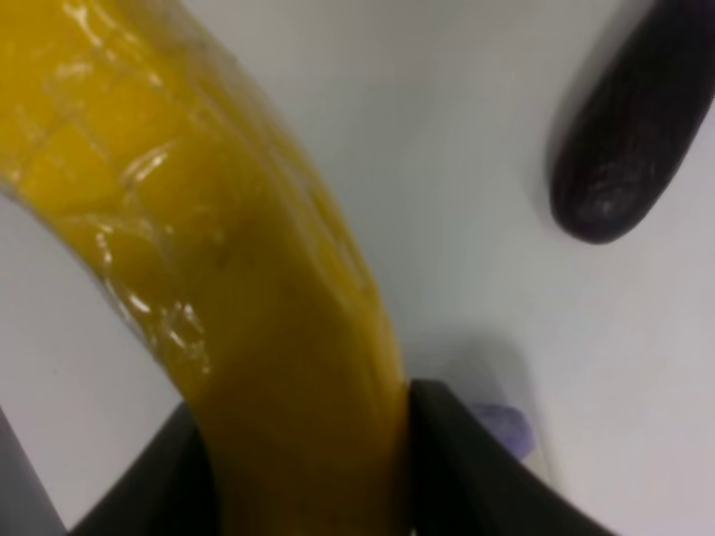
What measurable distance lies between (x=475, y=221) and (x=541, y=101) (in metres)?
0.058

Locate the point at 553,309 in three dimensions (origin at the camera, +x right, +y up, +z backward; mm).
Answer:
(84, -12, -304)

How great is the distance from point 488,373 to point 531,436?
0.045m

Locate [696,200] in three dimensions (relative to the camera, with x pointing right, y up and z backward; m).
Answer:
(0.141, 0.035, -0.294)

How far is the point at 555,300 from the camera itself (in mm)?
304

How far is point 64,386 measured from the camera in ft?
1.065

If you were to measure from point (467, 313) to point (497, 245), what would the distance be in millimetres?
33

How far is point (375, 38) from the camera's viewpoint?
0.973 ft

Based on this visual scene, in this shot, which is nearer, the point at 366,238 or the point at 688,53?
the point at 688,53

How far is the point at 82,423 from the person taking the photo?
0.326 m

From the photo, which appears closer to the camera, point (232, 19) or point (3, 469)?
point (232, 19)

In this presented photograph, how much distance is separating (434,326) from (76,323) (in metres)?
0.165

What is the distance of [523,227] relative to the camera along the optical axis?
0.987 feet

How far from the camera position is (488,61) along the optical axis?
29.4cm

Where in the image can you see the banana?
[225, 257]

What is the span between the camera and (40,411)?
32.7 centimetres

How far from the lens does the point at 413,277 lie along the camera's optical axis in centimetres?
30.8
